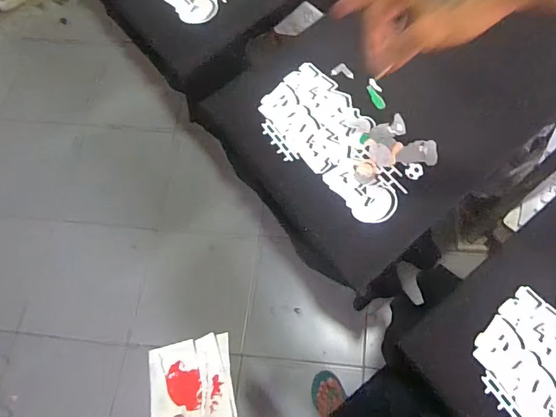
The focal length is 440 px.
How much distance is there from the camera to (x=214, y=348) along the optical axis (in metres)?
0.555

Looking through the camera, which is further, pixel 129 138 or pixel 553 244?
pixel 129 138

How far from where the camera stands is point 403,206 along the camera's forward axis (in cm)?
65.8

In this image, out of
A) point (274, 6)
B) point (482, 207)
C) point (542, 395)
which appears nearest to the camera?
point (542, 395)

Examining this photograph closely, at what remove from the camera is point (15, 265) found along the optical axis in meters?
1.709

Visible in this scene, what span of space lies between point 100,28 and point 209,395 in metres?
2.161

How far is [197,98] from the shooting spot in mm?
813

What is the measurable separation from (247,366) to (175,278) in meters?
0.420

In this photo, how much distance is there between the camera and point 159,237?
1775mm

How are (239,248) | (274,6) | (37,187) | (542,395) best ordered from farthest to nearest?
(37,187)
(239,248)
(274,6)
(542,395)

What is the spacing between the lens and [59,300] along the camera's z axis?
5.571 ft

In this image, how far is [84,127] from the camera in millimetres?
1908

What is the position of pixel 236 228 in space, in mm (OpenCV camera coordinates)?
(-145, 66, 1641)

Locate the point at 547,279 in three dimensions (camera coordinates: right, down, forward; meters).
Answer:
(0.385, 0.101, 0.606)

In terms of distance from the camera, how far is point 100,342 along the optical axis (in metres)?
1.626

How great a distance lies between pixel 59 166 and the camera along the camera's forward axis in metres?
1.874

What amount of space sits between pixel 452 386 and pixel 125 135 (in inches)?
65.66

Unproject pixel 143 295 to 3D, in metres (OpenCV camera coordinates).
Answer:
(-0.481, 0.309, 1.702)

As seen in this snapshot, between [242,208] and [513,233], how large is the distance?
107.4 centimetres

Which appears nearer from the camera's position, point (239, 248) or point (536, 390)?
point (536, 390)

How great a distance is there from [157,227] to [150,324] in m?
0.359

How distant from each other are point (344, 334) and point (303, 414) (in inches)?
10.34

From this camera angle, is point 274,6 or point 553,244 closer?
point 553,244
